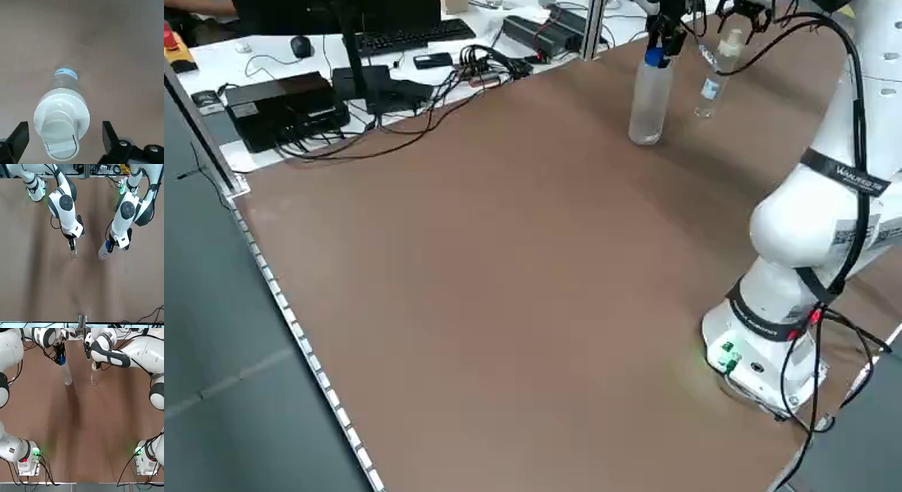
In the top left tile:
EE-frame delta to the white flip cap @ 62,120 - left: 0 centimeters; up: 2 centimeters; back: 3 centimeters
